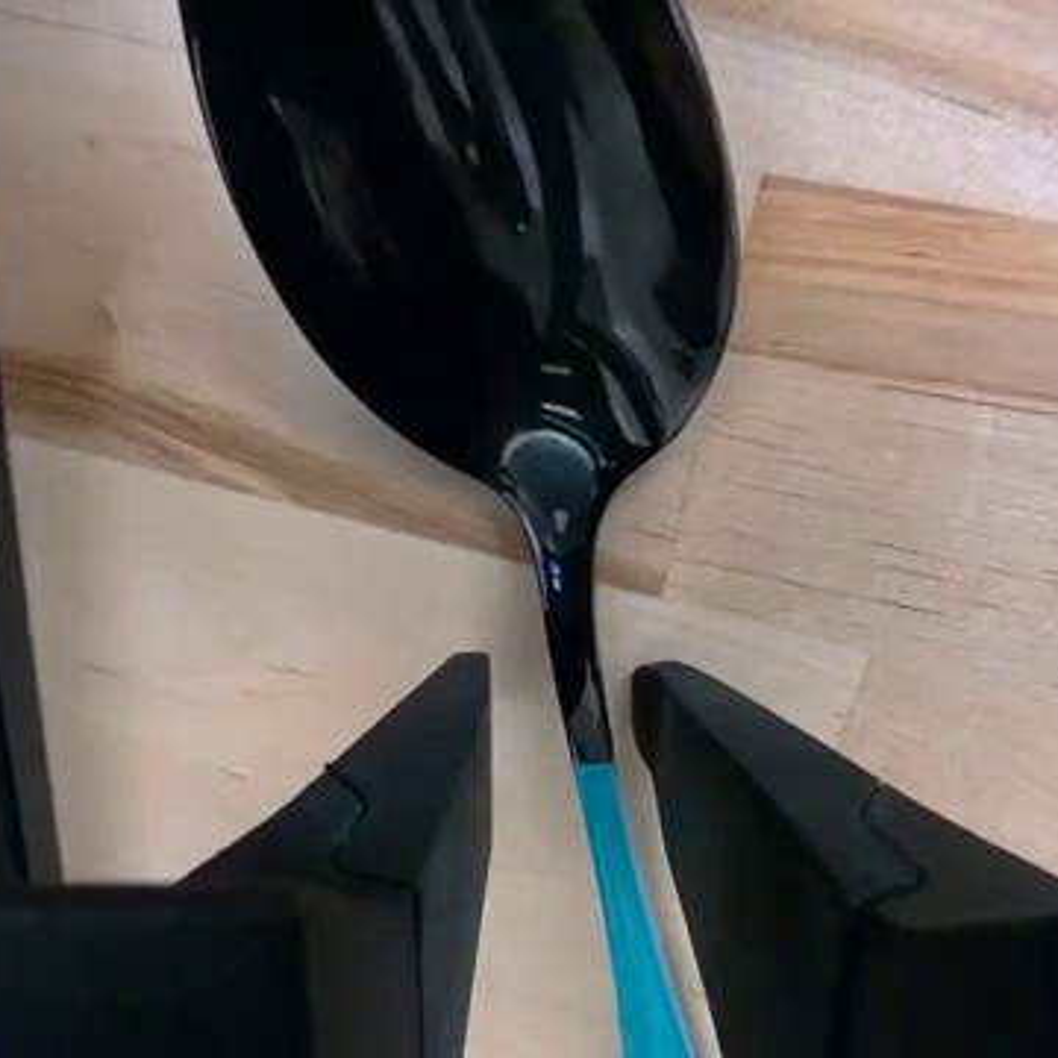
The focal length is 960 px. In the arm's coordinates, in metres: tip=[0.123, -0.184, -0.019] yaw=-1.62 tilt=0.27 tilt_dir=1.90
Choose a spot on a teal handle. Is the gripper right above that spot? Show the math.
Teal handle: at (642, 971)
Where the gripper would land: (588, 702)
Gap right in the image: about 0.010 m
Gap up in the image: about -0.031 m
Image right, in the arm's axes = (cos(yaw), sin(yaw)) = (cos(-1.62), sin(-1.62)) = (-0.049, -0.999)
Image up, in the arm's axes = (-sin(yaw), cos(yaw)) = (0.999, -0.049)
Move = gap right * image right + gap up * image up = 0.010 * (-0.049, -0.999) + (-0.031) * (0.999, -0.049) = (-0.031, -0.008) m
Goal = tip + move = (0.123, -0.184) + (-0.031, -0.008) = (0.092, -0.192) m
Distance to move = sqrt((-0.031)^2 + (-0.008)^2) = 0.032 m
Lined up (within 0.02 m)? 0.032 >= 0.02, so no
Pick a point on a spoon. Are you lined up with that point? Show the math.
Spoon: at (471, 142)
Where the gripper would land: (588, 702)
Gap right in the image: about -0.010 m
Gap up in the image: about 0.061 m
Image right, in the arm's axes = (cos(yaw), sin(yaw)) = (cos(-1.62), sin(-1.62)) = (-0.049, -0.999)
Image up, in the arm's axes = (-sin(yaw), cos(yaw)) = (0.999, -0.049)
Move = gap right * image right + gap up * image up = -0.010 * (-0.049, -0.999) + 0.061 * (0.999, -0.049) = (0.061, 0.007) m
Goal = tip + move = (0.123, -0.184) + (0.061, 0.007) = (0.184, -0.177) m
Distance to move = sqrt(0.061^2 + 0.007^2) = 0.061 m
Lined up (within 0.02 m)? 0.061 >= 0.02, so no
